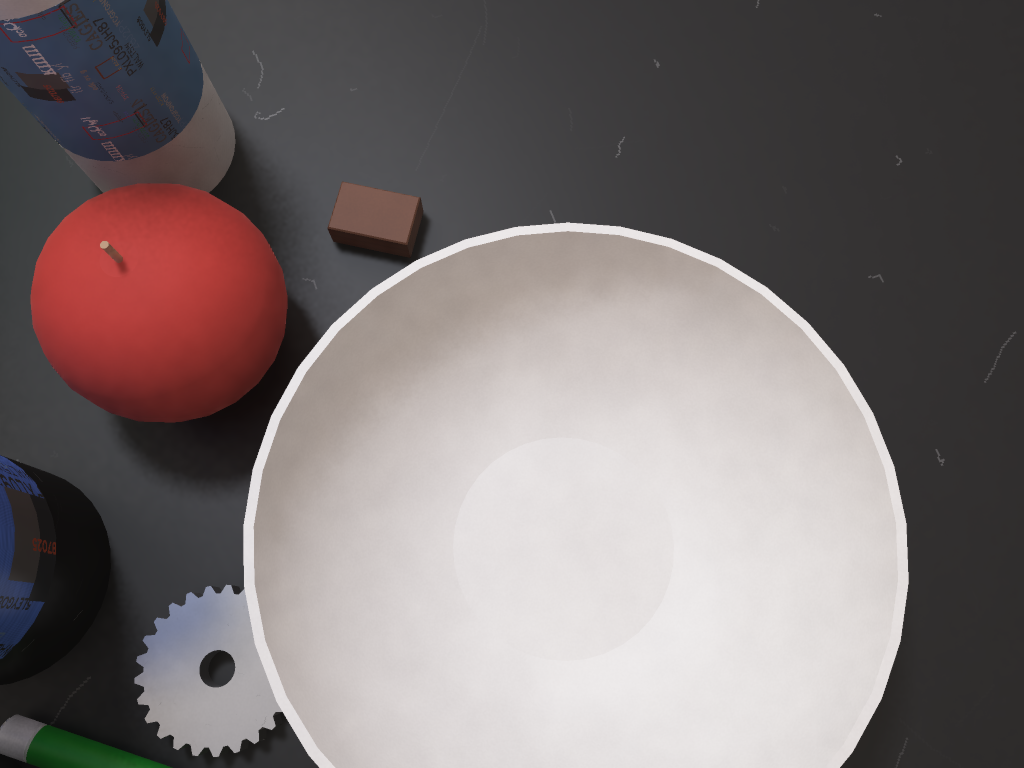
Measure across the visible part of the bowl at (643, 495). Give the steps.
Physical size: about 19.1 cm
Edges: (248, 495), (899, 495)
Apparent size = 899 - 248 = 651 px
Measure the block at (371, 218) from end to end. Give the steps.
Physical size: about 3.4 cm
Edges: (333, 210), (418, 228)
Apparent size = sqrt((418 - 333)^2 + (228 - 210)^2) = 87 px
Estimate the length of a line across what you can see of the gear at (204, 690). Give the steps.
Physical size: about 5.2 cm
Edges: (178, 603), (224, 753)
Apparent size = sqrt((224 - 178)^2 + (753 - 603)^2) = 157 px
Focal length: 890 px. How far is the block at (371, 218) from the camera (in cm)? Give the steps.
Distance = focal length * physical size / apparent size = 890 * 3.4 / 87 = 34.8 cm
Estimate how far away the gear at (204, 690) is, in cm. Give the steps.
Distance = focal length * physical size / apparent size = 890 * 5.2 / 157 = 29.5 cm
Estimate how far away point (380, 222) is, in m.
0.341
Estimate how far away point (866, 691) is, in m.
0.249
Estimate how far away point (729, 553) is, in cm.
31.0
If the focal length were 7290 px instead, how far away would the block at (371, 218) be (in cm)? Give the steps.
Distance = focal length * physical size / apparent size = 7290 * 3.4 / 87 = 284.9 cm
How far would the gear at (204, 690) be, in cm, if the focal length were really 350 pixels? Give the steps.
Distance = focal length * physical size / apparent size = 350 * 5.2 / 157 = 11.6 cm
